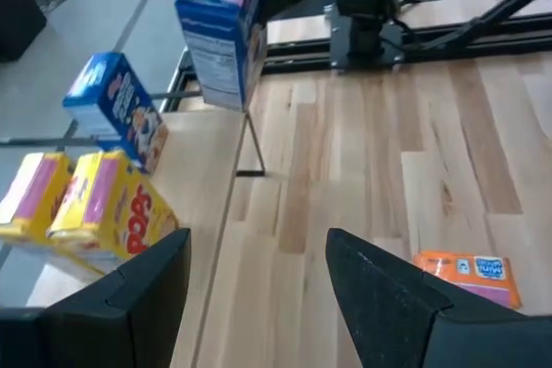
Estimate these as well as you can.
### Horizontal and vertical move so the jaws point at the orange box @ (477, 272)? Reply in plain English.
19.9 cm to the right and 11.0 cm down to line up with the orange box @ (477, 272).

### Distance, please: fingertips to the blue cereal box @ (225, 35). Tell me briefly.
That's about 18.1 cm.

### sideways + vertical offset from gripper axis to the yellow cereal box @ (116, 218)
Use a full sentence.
Move the gripper 9.8 cm to the left and 5.1 cm down.

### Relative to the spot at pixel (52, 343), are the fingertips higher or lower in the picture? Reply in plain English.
In the picture, the fingertips appear higher than the spot at pixel (52, 343).

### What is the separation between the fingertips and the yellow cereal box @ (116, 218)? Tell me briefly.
The yellow cereal box @ (116, 218) is 16.8 cm away.

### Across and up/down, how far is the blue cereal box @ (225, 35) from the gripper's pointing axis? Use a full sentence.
Move the gripper 1.7 cm to the left and 7.7 cm up.

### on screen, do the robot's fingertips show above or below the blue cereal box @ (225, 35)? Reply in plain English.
The robot's fingertips appear below the blue cereal box @ (225, 35) in the 2D image.

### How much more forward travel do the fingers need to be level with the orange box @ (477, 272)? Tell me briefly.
Around 14.4 cm to go.

